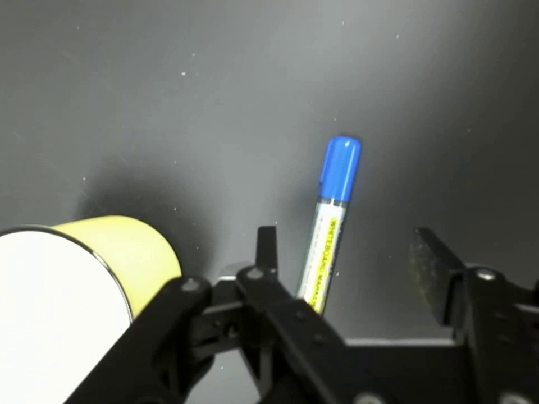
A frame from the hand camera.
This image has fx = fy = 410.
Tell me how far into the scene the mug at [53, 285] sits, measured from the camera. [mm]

approximately 185 mm

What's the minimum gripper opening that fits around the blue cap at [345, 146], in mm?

approximately 19 mm

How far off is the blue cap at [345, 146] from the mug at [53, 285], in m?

approximately 0.166 m

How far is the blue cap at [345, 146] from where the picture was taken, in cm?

approximately 23.8 cm

